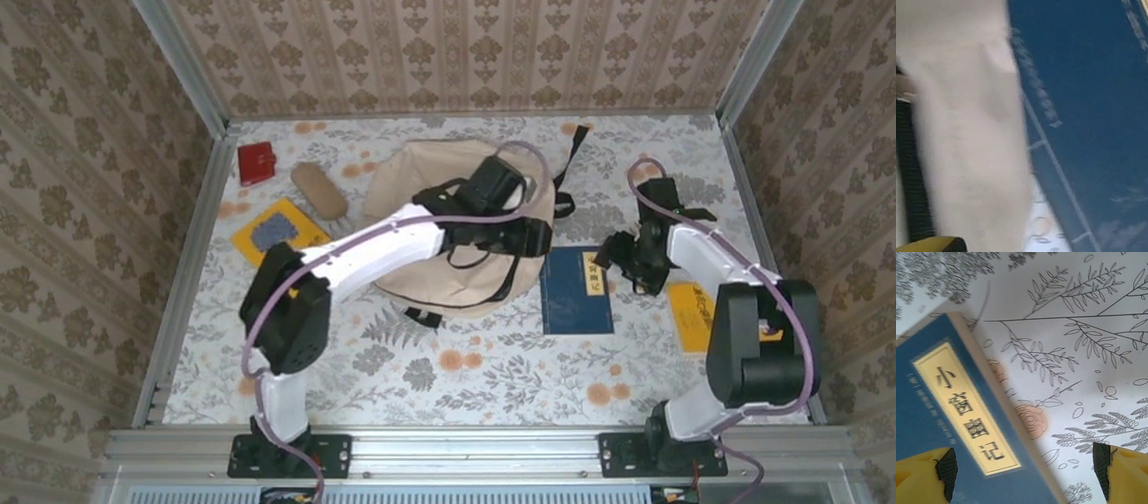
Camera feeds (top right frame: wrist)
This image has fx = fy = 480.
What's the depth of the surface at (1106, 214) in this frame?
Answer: About 23.3 centimeters
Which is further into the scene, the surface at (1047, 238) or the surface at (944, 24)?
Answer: The surface at (1047, 238)
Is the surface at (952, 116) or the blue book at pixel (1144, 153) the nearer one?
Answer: The surface at (952, 116)
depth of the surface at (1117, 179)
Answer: About 23.4 centimeters
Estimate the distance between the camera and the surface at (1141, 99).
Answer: About 23.7 centimeters
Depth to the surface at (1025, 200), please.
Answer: About 19.0 centimeters
